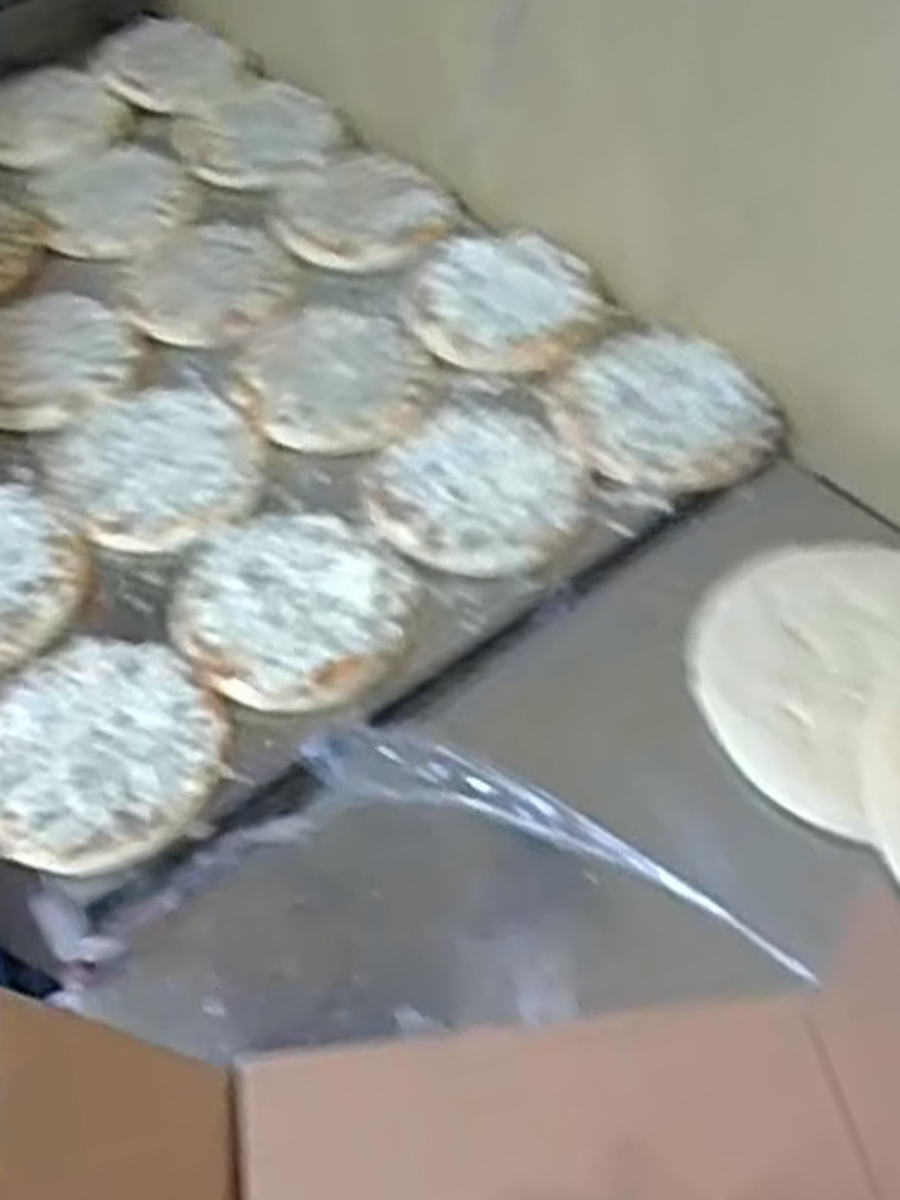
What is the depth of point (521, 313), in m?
1.081
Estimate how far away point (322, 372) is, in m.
1.042
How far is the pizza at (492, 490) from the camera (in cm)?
94.7
